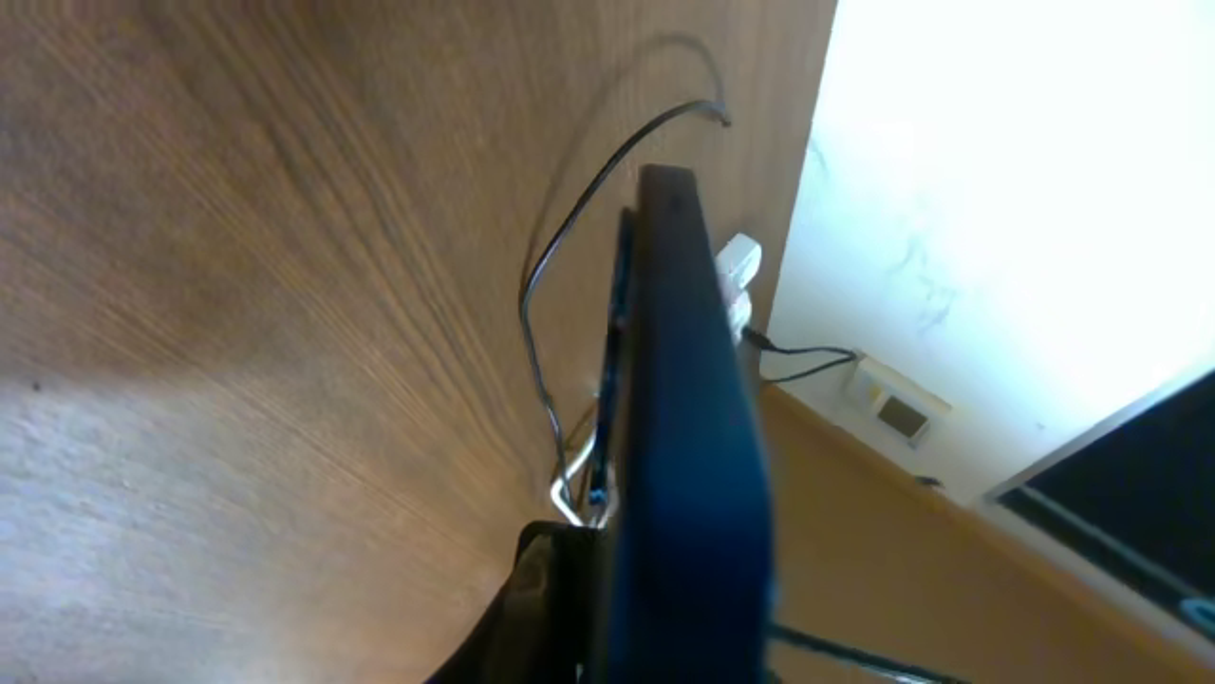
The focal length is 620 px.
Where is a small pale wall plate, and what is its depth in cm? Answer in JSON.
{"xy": [897, 401], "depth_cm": 80.3}
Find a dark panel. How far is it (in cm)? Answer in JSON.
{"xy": [1140, 483], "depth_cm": 69.8}
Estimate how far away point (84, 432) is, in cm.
21.9
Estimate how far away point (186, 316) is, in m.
0.224
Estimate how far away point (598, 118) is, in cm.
34.0
